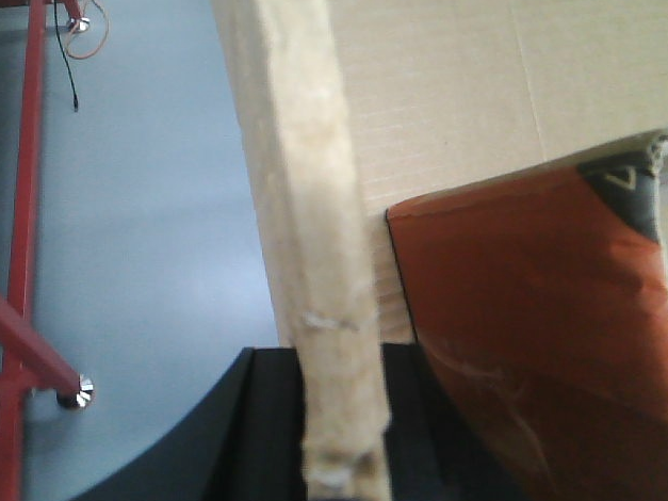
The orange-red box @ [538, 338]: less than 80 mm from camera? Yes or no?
No.
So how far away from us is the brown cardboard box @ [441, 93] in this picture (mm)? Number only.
267
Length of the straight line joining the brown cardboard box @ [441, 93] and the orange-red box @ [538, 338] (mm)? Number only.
145
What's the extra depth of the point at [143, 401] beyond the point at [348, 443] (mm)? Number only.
940
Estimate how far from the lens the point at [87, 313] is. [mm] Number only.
1033
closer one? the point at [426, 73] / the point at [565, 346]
point at [565, 346]
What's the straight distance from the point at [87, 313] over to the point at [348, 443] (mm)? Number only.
1074
